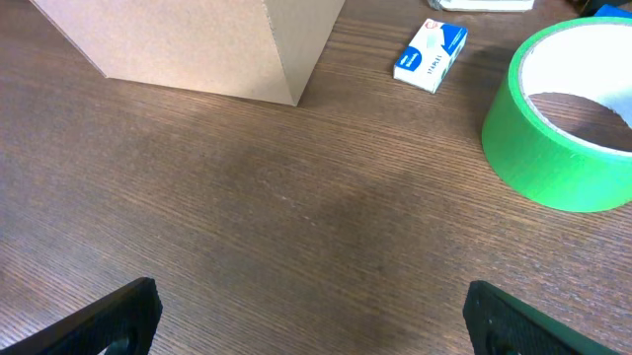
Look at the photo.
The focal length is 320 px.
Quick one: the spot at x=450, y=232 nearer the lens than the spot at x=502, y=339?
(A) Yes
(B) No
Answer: B
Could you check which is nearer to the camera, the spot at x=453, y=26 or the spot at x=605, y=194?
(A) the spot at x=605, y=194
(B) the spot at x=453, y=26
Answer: A
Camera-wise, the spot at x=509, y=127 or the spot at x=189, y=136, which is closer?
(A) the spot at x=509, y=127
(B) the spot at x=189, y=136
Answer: A
